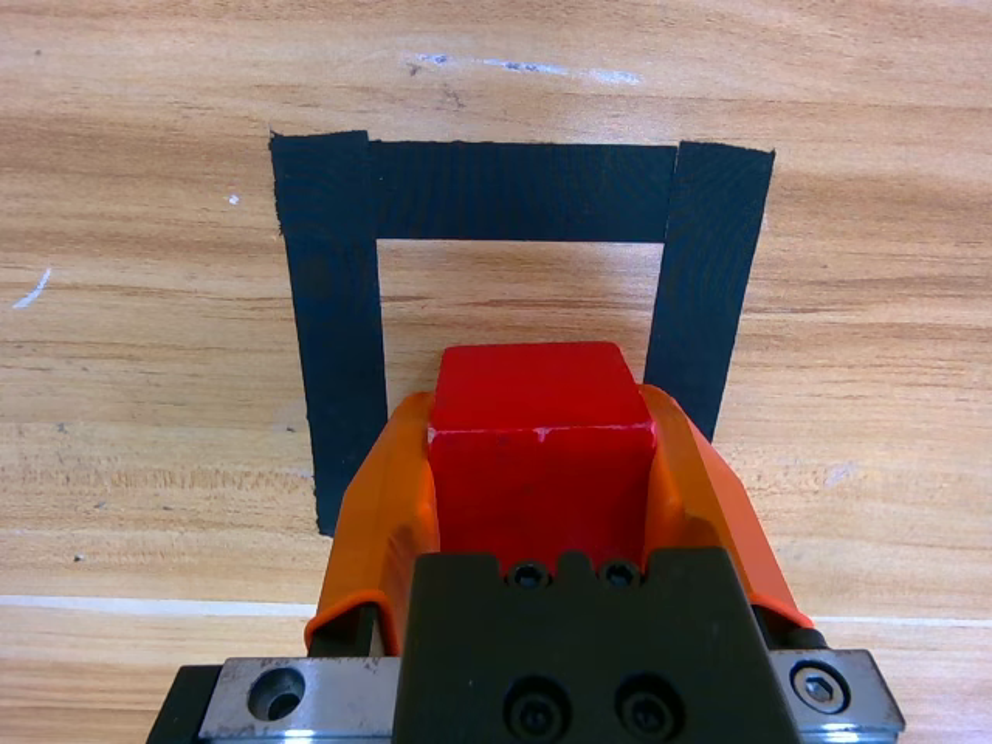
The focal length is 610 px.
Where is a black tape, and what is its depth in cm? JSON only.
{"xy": [721, 182], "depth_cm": 12.6}
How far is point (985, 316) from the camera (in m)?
0.139
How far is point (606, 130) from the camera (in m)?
0.122
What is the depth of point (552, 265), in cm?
13.4
